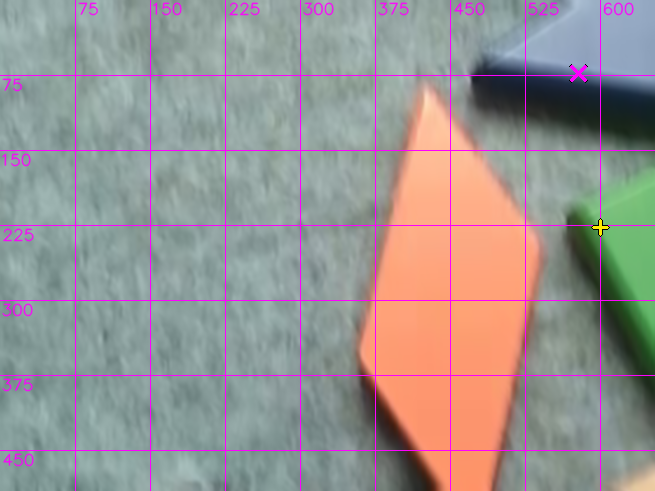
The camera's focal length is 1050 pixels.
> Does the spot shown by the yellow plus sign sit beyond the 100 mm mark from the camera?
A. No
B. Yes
B
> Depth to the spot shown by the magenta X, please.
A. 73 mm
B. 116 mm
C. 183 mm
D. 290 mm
C
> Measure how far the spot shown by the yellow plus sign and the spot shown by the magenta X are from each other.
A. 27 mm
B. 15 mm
A
